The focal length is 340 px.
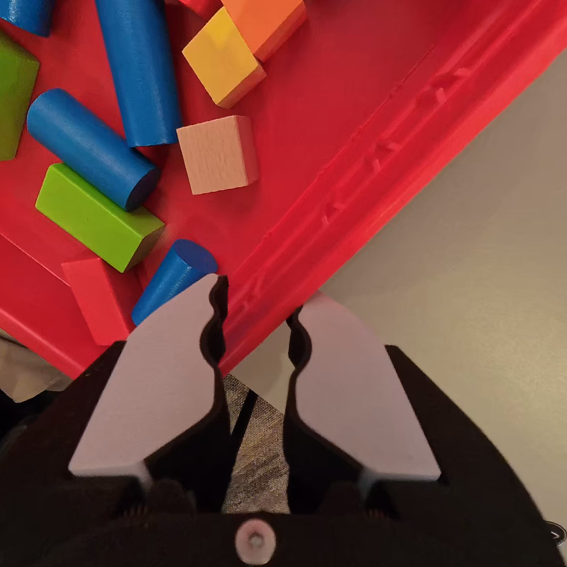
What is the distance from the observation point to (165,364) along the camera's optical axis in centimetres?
8.1

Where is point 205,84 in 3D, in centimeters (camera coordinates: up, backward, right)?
(8.7, -15.5, -3.6)

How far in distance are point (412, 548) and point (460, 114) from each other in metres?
0.094

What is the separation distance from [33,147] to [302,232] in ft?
0.602

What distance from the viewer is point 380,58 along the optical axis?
0.540 ft

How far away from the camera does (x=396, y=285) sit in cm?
21.2

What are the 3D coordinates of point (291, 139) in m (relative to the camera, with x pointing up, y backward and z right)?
(0.072, -0.182, 0.003)

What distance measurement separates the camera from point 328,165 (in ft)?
0.603

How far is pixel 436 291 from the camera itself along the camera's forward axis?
210 mm

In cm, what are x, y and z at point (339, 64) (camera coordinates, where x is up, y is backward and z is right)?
(9.9, -16.7, 2.4)

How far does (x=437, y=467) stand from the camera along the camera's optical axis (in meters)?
0.064

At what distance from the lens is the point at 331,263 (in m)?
0.103

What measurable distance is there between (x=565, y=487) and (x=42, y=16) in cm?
43.0

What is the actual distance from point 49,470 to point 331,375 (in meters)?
0.061

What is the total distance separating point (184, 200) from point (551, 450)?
297 mm

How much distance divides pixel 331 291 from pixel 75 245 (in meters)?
0.177

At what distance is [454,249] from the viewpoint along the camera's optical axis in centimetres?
19.9

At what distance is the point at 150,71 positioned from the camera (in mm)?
156
